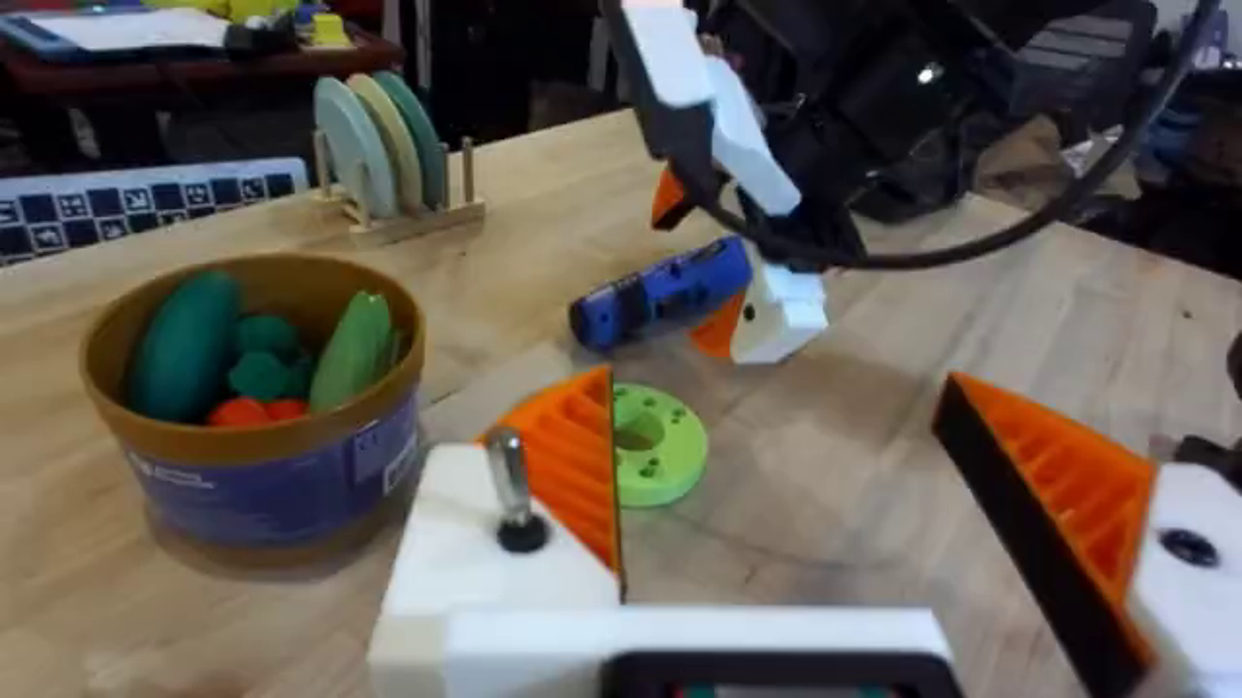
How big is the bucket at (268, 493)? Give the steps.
True size ≈ 15.5 cm
Opposite edges: (252, 256), (252, 565)
Apparent size = 565 − 256 = 309 px
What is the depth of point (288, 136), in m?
1.66
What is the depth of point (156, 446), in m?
0.27
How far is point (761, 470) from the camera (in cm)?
42.1
